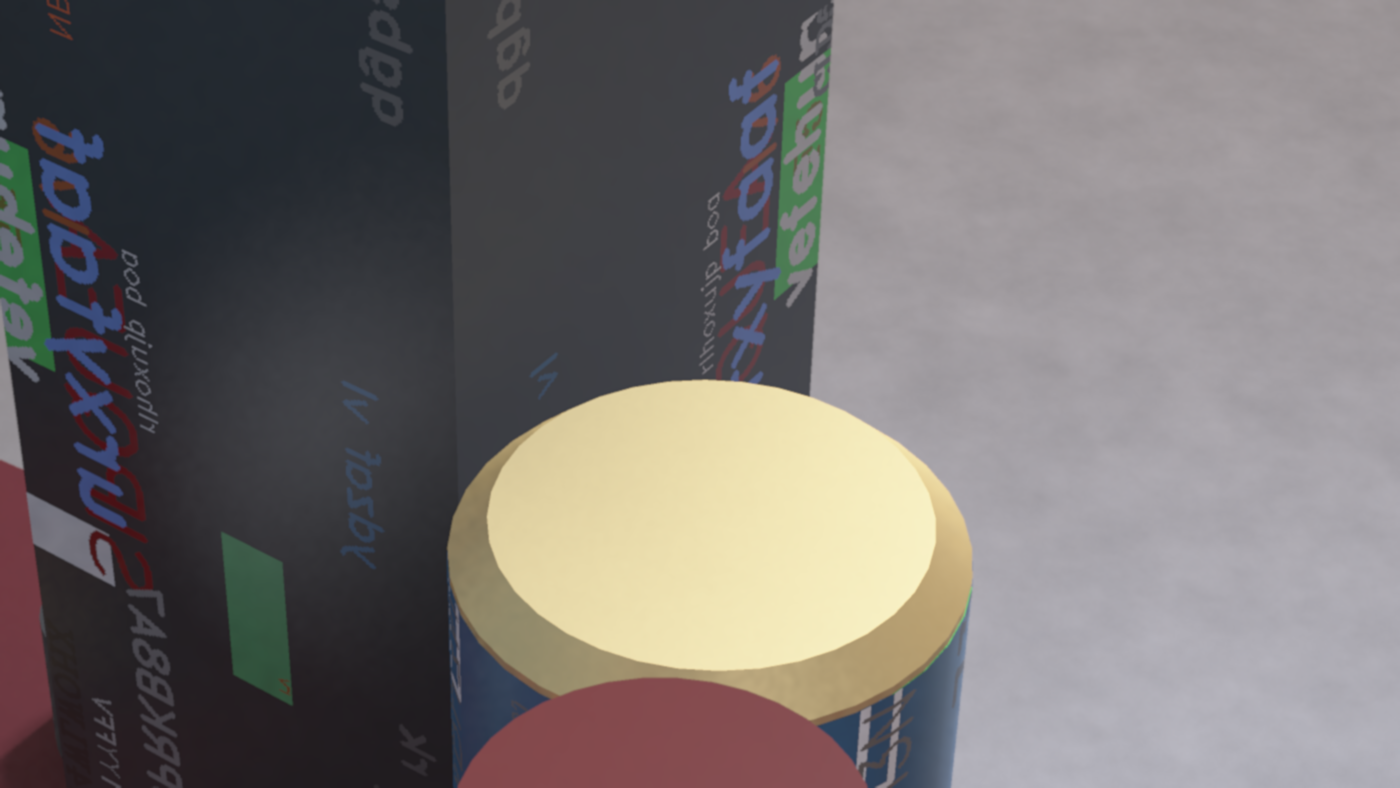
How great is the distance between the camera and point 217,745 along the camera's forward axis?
40.2 cm

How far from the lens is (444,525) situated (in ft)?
1.151

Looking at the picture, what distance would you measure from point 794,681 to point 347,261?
7.3 centimetres

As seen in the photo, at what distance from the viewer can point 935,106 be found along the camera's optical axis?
2159 mm

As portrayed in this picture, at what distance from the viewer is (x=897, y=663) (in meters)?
0.304

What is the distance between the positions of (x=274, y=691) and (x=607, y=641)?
97 millimetres

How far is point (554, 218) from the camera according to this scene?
342 mm

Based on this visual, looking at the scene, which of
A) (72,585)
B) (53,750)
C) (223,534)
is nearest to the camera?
(223,534)

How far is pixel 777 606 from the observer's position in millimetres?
306

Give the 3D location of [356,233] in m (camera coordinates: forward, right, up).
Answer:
(0.334, -0.036, 0.017)

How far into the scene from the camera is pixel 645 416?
32.9 centimetres

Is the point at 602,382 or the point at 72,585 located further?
the point at 72,585

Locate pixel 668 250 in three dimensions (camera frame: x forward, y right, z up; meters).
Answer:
(0.367, -0.004, 0.017)

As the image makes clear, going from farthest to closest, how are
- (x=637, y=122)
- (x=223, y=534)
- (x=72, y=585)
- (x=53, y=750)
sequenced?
(x=53, y=750) > (x=72, y=585) > (x=223, y=534) > (x=637, y=122)

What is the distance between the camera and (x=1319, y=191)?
2.090 meters

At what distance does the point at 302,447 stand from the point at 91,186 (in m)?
0.038

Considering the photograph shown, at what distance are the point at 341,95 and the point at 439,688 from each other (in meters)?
0.078

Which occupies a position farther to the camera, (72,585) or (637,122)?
(72,585)

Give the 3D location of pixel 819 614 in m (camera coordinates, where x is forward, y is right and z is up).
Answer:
(0.305, 0.012, -0.021)

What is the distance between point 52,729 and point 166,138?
162mm

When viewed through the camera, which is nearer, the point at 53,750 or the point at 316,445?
the point at 316,445

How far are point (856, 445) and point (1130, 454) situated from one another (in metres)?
1.558

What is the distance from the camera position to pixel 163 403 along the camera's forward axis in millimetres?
370
